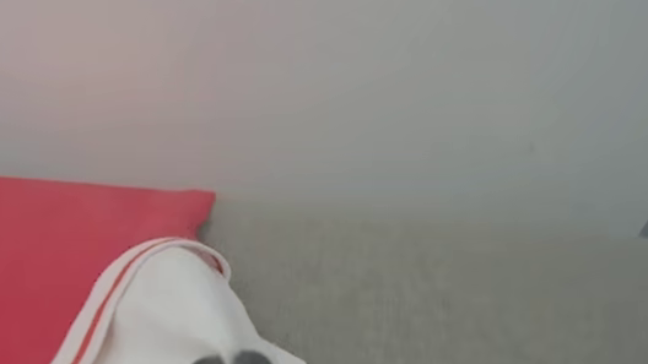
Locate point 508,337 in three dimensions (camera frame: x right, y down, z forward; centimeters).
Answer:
(7.7, 6.6, 26.5)

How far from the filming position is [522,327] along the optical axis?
26.9 cm

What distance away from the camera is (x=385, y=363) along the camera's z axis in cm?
24.8

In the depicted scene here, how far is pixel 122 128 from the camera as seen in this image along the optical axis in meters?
0.426

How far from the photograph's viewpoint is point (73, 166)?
0.440 metres

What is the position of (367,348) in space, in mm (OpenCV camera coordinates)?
(18, 69, 252)

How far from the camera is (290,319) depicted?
26.1cm

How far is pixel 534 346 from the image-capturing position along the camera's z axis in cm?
26.2

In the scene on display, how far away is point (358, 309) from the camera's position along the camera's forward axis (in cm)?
26.9

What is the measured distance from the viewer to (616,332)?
0.893 ft

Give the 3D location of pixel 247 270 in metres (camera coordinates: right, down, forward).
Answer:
(-0.036, 0.042, 0.284)

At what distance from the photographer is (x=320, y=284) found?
10.97 inches
